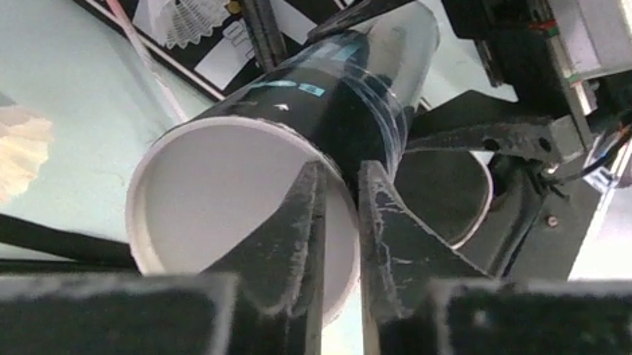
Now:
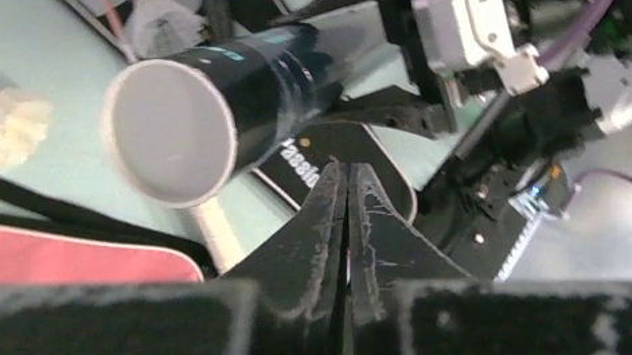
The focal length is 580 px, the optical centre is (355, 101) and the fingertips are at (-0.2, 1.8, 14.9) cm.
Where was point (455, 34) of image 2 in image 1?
[617, 19]
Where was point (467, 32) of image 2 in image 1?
out of view
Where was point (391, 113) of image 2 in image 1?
[492, 133]
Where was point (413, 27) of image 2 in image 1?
[510, 14]
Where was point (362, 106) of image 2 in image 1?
[449, 127]
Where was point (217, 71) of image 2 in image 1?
[299, 118]
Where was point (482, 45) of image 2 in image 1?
out of view
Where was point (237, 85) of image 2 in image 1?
[323, 126]
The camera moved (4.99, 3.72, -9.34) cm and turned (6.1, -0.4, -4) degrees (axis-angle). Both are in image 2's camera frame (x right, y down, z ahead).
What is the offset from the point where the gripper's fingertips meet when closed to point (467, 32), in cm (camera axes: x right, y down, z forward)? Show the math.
Match in image 1: out of view, so can't triangulate
Estimated depth: about 28.2 cm
Right of the camera = (x - centre x) * depth / focal length = (467 - 355) * 28.2 / 580 = 5.4 cm
Down from the camera = (y - centre y) * depth / focal length = (32 - 101) * 28.2 / 580 = -3.4 cm
From the fingertips = (right, down, depth) - fingertips = (5.4, -3.4, 28.2) - (-0.2, 1.8, 14.9) = (5.6, -5.2, 13.3) cm
Would the fingertips close on that exact spot? no
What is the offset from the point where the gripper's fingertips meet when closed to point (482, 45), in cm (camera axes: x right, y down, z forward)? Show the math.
Match in image 1: out of view, so can't triangulate
Estimated depth: about 28.3 cm
Right of the camera = (x - centre x) * depth / focal length = (482 - 355) * 28.3 / 580 = 6.2 cm
Down from the camera = (y - centre y) * depth / focal length = (45 - 101) * 28.3 / 580 = -2.7 cm
From the fingertips = (right, down, depth) - fingertips = (6.2, -2.7, 28.3) - (-0.2, 1.8, 14.9) = (6.4, -4.5, 13.4) cm
Would the fingertips close on that exact spot? no
